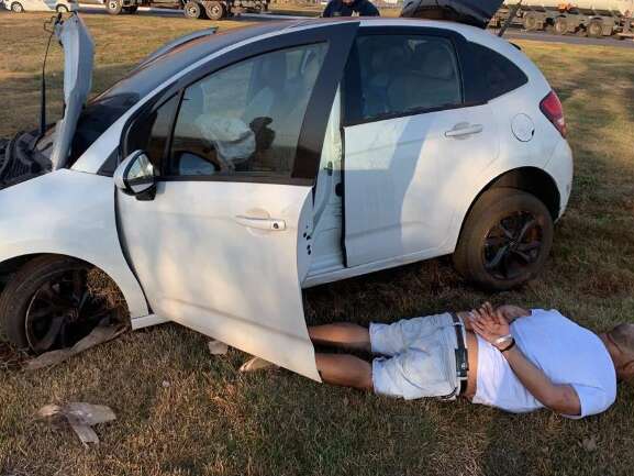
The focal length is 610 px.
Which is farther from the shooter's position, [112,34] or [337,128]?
[112,34]

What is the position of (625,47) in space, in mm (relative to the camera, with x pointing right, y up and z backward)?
(10392, 6397, -20522)

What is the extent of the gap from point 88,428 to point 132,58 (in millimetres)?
11888

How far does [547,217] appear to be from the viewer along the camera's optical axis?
391 cm

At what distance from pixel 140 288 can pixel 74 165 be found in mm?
664

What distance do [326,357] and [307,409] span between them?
0.25m

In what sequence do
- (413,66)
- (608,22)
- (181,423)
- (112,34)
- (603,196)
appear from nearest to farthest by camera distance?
(181,423), (413,66), (603,196), (112,34), (608,22)

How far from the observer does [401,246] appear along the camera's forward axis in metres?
3.50

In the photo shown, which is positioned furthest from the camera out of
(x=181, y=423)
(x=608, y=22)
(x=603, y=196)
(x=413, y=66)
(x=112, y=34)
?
(x=608, y=22)

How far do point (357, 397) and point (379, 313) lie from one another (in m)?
0.85

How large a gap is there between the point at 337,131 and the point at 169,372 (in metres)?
1.48

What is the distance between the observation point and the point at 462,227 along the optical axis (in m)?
3.71

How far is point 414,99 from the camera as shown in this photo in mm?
3391

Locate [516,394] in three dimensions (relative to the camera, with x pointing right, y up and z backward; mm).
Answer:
(892, -696, -2718)

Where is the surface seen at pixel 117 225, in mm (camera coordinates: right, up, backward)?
(-936, 56, -2844)

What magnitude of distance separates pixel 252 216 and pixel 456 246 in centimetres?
165

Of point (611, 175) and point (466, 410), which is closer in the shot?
point (466, 410)

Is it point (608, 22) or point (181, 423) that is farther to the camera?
point (608, 22)

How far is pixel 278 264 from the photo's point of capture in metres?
2.56

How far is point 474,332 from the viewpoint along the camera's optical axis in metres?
2.86

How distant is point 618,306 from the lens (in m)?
3.73

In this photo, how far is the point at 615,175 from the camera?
6335mm

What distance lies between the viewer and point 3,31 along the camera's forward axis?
1761 centimetres
